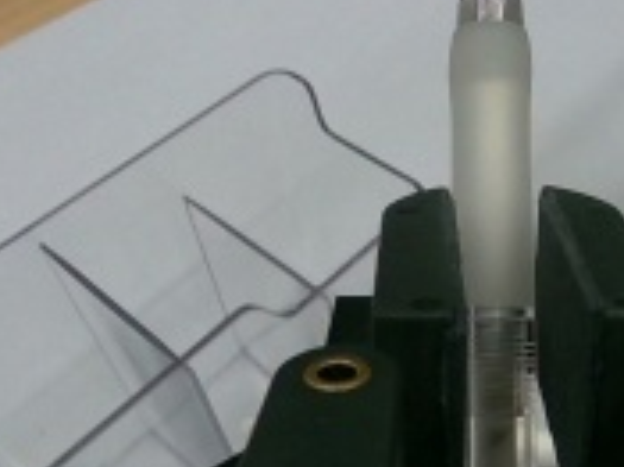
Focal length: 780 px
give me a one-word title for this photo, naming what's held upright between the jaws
pen

Let me know the depth of pixel [165, 108]. A rough figure will do.
Maybe 40 centimetres.

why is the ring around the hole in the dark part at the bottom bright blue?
it isn't blue, the ring is a brassy gold colour.

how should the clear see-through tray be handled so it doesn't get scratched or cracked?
gently, without squeezing hard

Quick one: the frosted pen at [497, 133] or pixel [215, 429], which is farther out from the camera?
I'd go with pixel [215, 429].

